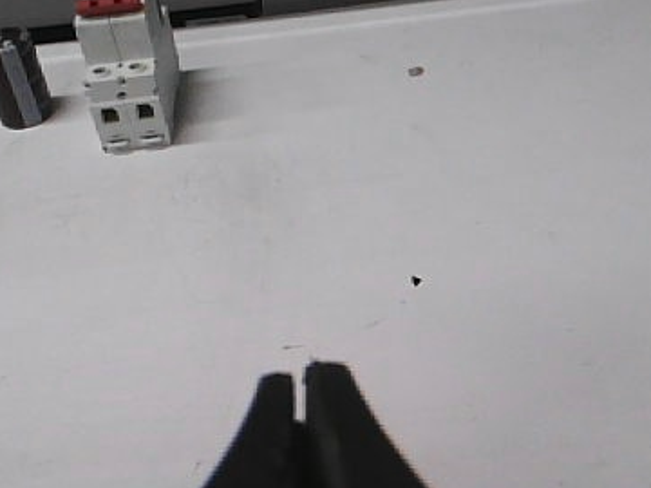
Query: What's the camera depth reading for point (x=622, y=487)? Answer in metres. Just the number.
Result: 0.277
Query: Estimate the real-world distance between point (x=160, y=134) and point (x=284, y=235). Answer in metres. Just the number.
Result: 0.103
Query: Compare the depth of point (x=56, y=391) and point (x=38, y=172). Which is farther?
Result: point (x=38, y=172)
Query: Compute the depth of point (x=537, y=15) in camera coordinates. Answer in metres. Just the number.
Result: 0.516
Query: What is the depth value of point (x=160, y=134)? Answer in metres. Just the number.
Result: 0.442
